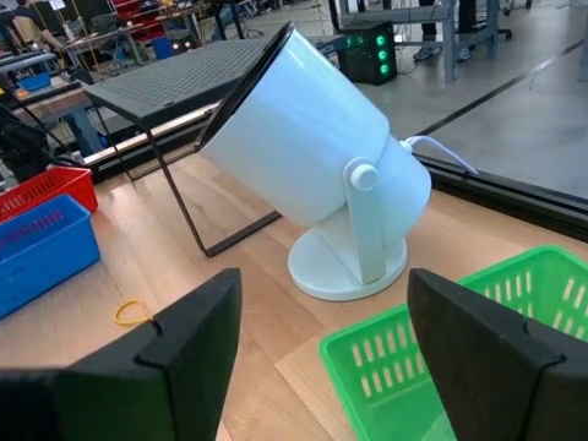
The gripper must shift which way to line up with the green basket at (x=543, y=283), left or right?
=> Right.
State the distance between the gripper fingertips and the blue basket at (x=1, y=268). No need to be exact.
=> 40 cm.
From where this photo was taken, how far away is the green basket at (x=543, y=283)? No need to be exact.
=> 24 cm.
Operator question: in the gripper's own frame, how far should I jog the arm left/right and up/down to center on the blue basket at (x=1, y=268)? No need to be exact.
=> Left by 29 cm; down by 12 cm.
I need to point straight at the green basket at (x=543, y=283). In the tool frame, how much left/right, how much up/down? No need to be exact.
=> Right by 14 cm; down by 6 cm.
